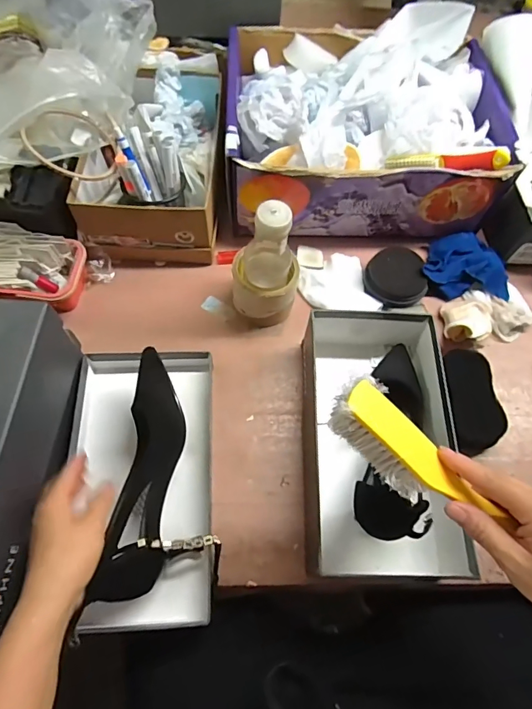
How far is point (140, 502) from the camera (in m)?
0.45
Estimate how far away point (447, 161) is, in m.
0.59
